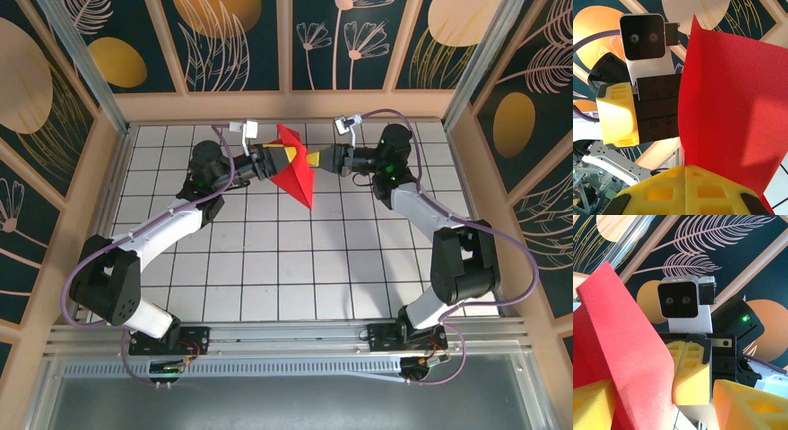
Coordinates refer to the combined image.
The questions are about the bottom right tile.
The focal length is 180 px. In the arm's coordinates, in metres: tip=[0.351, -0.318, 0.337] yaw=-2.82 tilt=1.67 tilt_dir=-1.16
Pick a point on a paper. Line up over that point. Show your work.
Paper: pixel (621, 345)
Spot straight below the gripper: (651, 399)
Error right in the image ~ -0.033 m
Error up in the image ~ -0.007 m, ignoring height (the point only appears above the landing spot because of the viewpoint)
Image right, in the arm's axes = (cos(yaw), sin(yaw)) = (cos(-2.82), sin(-2.82)) = (-0.949, -0.316)
Image up, in the arm's axes = (-sin(yaw), cos(yaw)) = (0.316, -0.949)
Move = error right * image right + error up * image up = -0.033 * (-0.949, -0.316) + (-0.007) * (0.316, -0.949) = (0.029, 0.017) m
Target = tip + move = (0.351, -0.318) + (0.029, 0.017) = (0.380, -0.301) m
Distance to move = sqrt(0.029**2 + 0.017**2) = 0.034 m
Lined up before the move (within 0.02 m)? 0.034 >= 0.02, so no
